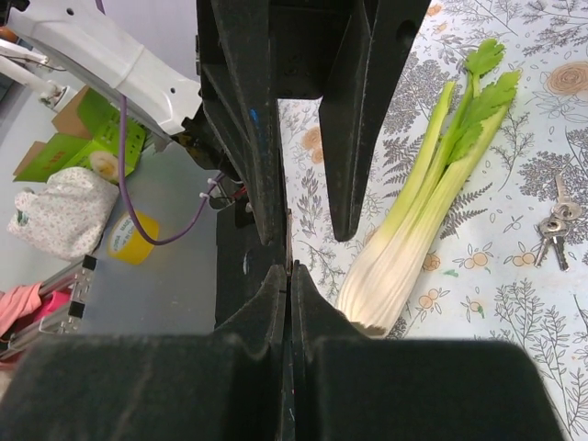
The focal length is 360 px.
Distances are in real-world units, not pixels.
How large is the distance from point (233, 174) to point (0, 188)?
2156 mm

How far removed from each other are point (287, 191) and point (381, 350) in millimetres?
479

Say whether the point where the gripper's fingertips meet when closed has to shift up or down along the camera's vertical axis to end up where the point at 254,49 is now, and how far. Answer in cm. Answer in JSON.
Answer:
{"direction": "up", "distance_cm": 7.6}

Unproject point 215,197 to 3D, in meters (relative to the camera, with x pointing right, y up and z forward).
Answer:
(-0.133, 0.045, 0.610)

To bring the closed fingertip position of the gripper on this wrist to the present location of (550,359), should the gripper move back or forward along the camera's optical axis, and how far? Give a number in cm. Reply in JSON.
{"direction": "forward", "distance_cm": 10.9}

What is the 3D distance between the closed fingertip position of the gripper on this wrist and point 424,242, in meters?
0.216

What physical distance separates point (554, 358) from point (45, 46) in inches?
21.95

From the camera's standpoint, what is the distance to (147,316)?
580mm

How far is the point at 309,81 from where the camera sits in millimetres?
171

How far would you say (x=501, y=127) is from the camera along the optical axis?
0.360 meters

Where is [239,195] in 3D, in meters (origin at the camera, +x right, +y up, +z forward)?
(-0.086, 0.046, 0.565)

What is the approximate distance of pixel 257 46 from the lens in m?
0.116

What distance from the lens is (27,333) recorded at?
78.8 centimetres

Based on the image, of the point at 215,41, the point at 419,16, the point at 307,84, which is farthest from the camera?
the point at 307,84

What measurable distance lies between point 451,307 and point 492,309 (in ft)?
0.107

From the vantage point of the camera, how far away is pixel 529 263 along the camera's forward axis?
11.53 inches

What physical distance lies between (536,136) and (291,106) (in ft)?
1.209

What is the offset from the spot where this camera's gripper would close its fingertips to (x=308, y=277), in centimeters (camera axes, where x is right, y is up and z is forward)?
(0.6, 0.1, -2.6)

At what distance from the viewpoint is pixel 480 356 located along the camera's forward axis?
0.109 feet

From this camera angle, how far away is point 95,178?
811mm

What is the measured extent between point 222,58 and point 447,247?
0.270 meters

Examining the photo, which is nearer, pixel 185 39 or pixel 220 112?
pixel 220 112

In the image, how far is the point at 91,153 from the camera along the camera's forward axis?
2.688ft

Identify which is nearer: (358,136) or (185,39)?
(358,136)

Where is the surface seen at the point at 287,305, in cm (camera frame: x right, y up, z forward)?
(-0.2, -2.2, 9.9)

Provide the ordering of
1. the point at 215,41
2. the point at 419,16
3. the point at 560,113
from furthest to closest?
the point at 560,113 > the point at 215,41 > the point at 419,16

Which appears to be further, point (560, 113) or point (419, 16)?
point (560, 113)
